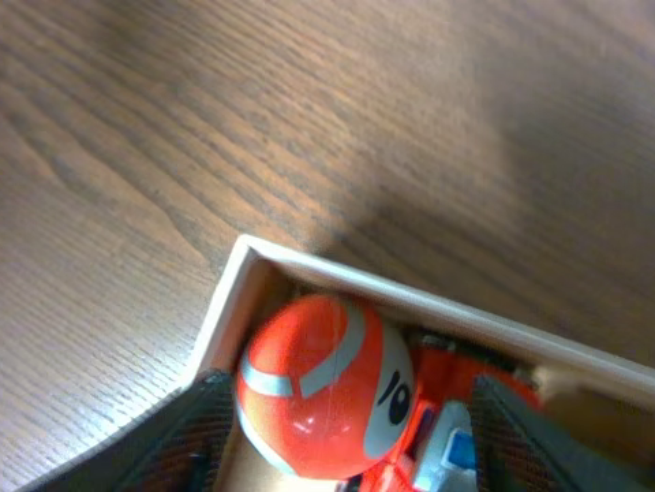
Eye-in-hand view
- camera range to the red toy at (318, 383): 0.121 metres
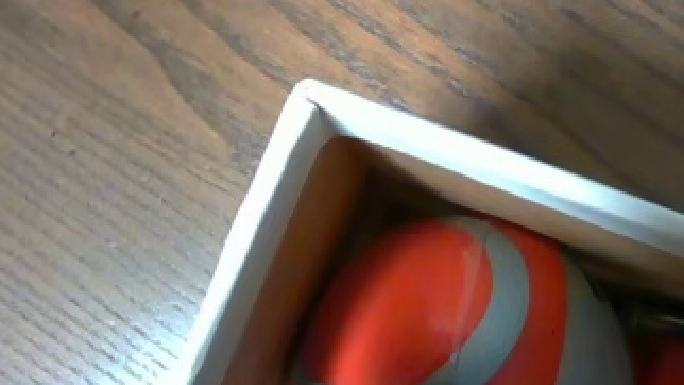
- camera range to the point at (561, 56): 0.170 metres
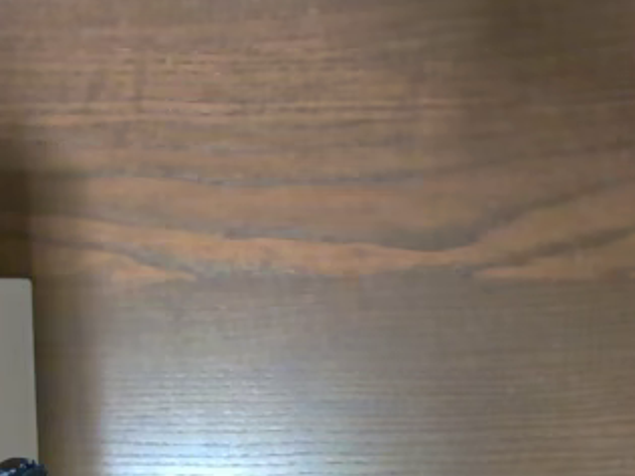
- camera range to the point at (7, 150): 0.345 metres
